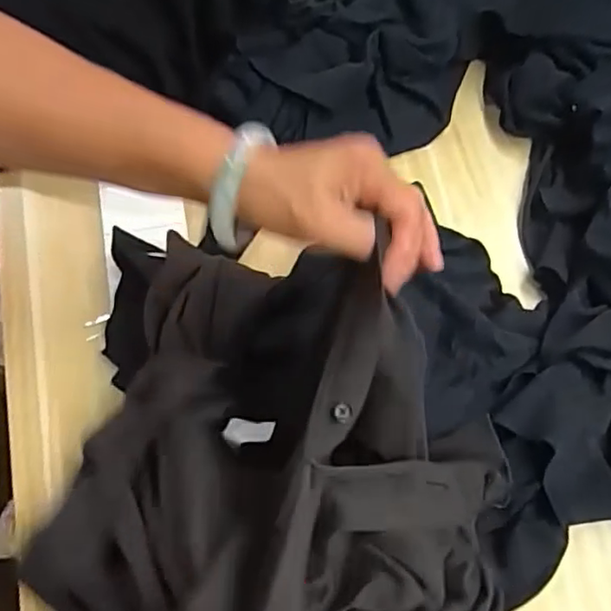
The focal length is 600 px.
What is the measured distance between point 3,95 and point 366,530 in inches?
12.06

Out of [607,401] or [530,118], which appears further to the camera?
[530,118]

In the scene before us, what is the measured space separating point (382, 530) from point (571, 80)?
1.399 ft

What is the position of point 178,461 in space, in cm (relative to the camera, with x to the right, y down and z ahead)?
(-8.6, 10.7, 41.5)

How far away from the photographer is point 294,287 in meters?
0.482

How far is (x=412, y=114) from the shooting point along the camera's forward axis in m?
0.578

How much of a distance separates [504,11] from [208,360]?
402 mm

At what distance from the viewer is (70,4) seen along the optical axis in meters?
0.531

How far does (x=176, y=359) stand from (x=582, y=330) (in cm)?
30.9

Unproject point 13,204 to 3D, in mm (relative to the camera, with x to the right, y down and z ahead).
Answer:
(-274, -94, 597)

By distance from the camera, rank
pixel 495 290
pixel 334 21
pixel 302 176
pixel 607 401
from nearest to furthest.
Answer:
1. pixel 302 176
2. pixel 607 401
3. pixel 495 290
4. pixel 334 21

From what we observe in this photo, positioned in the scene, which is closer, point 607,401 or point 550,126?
point 607,401

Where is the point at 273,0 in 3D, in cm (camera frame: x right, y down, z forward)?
(-2.8, -27.8, 57.3)

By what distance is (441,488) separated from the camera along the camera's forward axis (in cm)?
37.1

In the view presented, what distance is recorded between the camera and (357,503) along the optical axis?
1.156 ft

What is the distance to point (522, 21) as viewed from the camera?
542 mm

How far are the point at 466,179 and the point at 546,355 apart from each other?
0.635ft

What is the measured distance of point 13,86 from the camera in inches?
12.56

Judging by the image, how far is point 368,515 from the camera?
355mm

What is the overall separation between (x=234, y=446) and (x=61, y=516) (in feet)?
0.458

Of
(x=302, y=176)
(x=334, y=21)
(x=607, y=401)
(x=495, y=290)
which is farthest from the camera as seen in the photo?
(x=334, y=21)

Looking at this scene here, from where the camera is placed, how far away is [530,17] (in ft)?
1.769

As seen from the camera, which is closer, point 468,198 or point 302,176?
point 302,176
